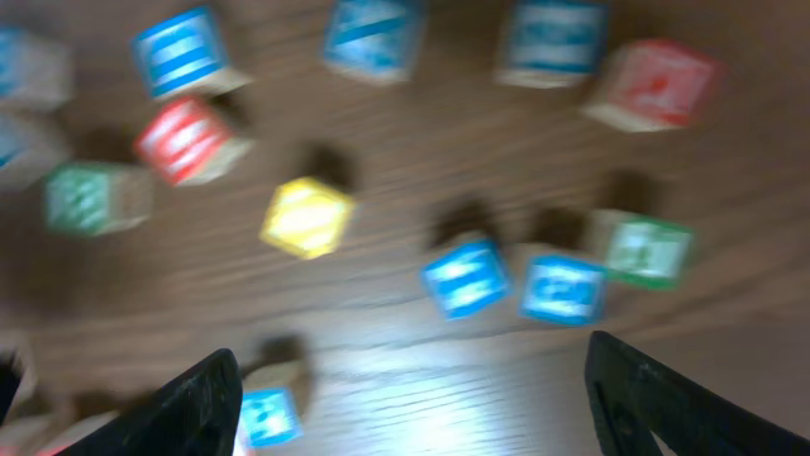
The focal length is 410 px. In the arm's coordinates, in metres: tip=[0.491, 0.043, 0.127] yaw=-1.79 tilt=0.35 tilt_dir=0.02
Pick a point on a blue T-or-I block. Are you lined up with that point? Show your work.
Blue T-or-I block: pixel (563, 279)
Spot straight below the gripper: (423, 268)
Offset right in the image: about 0.066 m
Offset up in the image: about 0.001 m
Image right, in the arm's axes = (cos(yaw), sin(yaw)) = (cos(-1.79), sin(-1.79)) = (-0.217, -0.976)
Image up, in the arm's axes = (-sin(yaw), cos(yaw)) = (0.976, -0.217)
Move = offset right * image right + offset up * image up = 0.066 * (-0.217, -0.976) + 0.001 * (0.976, -0.217) = (-0.013, -0.065) m
Target = tip + move = (0.491, 0.043) + (-0.013, -0.065) = (0.478, -0.022) m
Length of the move = sqrt((-0.013)^2 + (-0.065)^2) = 0.066 m
Lined up (within 0.02 m)? 0.066 >= 0.02, so no
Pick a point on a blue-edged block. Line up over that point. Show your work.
Blue-edged block: pixel (465, 278)
Spot straight below the gripper: (423, 268)
Offset right in the image: about 0.020 m
Offset up in the image: about 0.001 m
Image right, in the arm's axes = (cos(yaw), sin(yaw)) = (cos(-1.79), sin(-1.79)) = (-0.217, -0.976)
Image up, in the arm's axes = (-sin(yaw), cos(yaw)) = (0.976, -0.217)
Move = offset right * image right + offset up * image up = 0.020 * (-0.217, -0.976) + 0.001 * (0.976, -0.217) = (-0.003, -0.020) m
Target = tip + move = (0.491, 0.043) + (-0.003, -0.020) = (0.488, 0.023) m
Length of the move = sqrt((-0.003)^2 + (-0.020)^2) = 0.02022 m
Lined up before the move (within 0.02 m)? 0.02022 >= 0.02, so no
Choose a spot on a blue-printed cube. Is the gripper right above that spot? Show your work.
Blue-printed cube: pixel (377, 25)
Spot straight below the gripper: (423, 268)
Offset right in the image: about -0.019 m
Offset up in the image: about 0.115 m
Image right, in the arm's axes = (cos(yaw), sin(yaw)) = (cos(-1.79), sin(-1.79)) = (-0.217, -0.976)
Image up, in the arm's axes = (-sin(yaw), cos(yaw)) = (0.976, -0.217)
Move = offset right * image right + offset up * image up = -0.019 * (-0.217, -0.976) + 0.115 * (0.976, -0.217) = (0.116, -0.006) m
Target = tip + move = (0.491, 0.043) + (0.116, -0.006) = (0.607, 0.037) m
Length of the move = sqrt(0.116^2 + (-0.006)^2) = 0.116 m
Lined up (within 0.02 m)? 0.116 >= 0.02, so no
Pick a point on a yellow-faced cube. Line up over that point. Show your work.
Yellow-faced cube: pixel (310, 208)
Spot straight below the gripper: (423, 268)
Offset right in the image: about -0.053 m
Offset up in the image: about 0.033 m
Image right, in the arm's axes = (cos(yaw), sin(yaw)) = (cos(-1.79), sin(-1.79)) = (-0.217, -0.976)
Image up, in the arm's axes = (-sin(yaw), cos(yaw)) = (0.976, -0.217)
Move = offset right * image right + offset up * image up = -0.053 * (-0.217, -0.976) + 0.033 * (0.976, -0.217) = (0.044, 0.045) m
Target = tip + move = (0.491, 0.043) + (0.044, 0.045) = (0.535, 0.088) m
Length of the move = sqrt(0.044^2 + 0.045^2) = 0.063 m
Lined up before the move (within 0.02 m)? 0.063 >= 0.02, so no
